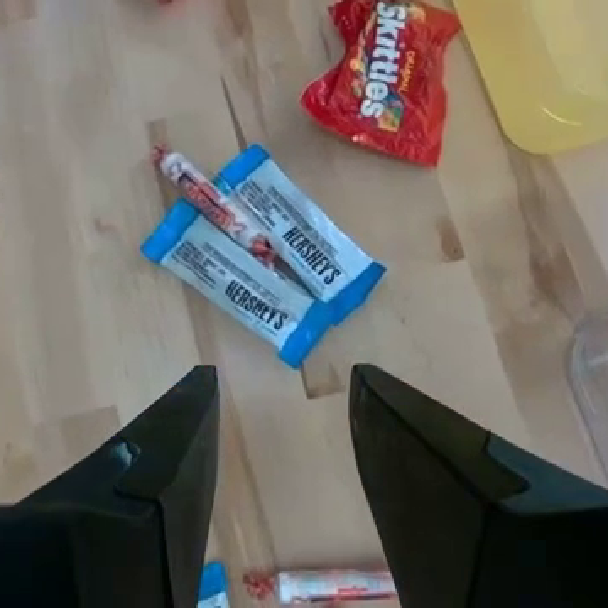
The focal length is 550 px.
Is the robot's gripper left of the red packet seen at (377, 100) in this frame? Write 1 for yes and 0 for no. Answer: 1
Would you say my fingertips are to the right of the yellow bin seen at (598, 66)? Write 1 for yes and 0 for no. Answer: 0
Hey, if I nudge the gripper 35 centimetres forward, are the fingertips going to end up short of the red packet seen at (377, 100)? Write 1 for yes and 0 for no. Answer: 0
